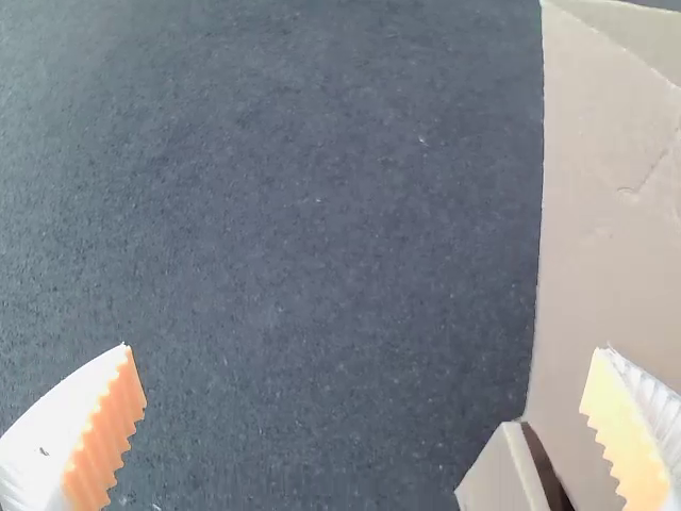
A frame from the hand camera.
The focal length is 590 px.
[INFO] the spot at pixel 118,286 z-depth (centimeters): 27.6
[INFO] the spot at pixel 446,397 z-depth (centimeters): 26.4
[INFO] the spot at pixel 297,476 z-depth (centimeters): 24.0
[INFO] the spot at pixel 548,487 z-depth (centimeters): 16.4
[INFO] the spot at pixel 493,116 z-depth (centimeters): 35.5
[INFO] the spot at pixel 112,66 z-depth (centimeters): 35.6
